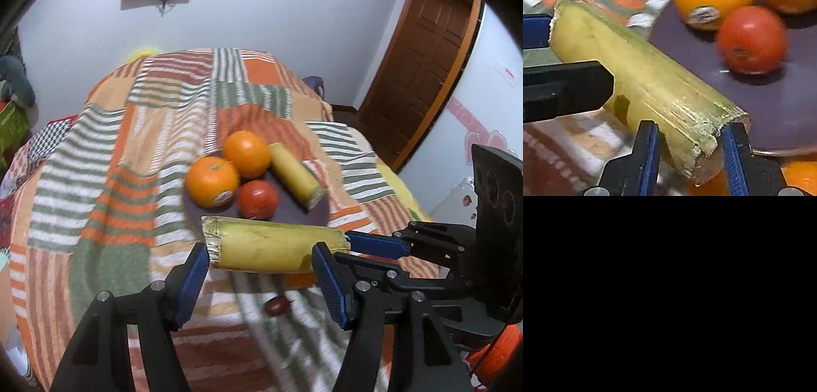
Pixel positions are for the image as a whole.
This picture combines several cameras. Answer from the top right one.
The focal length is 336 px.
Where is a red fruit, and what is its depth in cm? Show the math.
Position in the image: (752, 40)
Edge pixels: (716, 40), (787, 40)
Size in the image = 787 − 716 = 71 px
Physical size ≈ 4.6 cm
Depth = focal length × physical size / size in the image = 336 × 4.6 / 71 = 21.8 cm
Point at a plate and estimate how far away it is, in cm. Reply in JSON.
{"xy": [782, 105], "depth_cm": 20.7}
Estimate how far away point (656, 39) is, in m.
0.256
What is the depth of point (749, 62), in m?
0.207
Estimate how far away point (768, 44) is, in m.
0.202
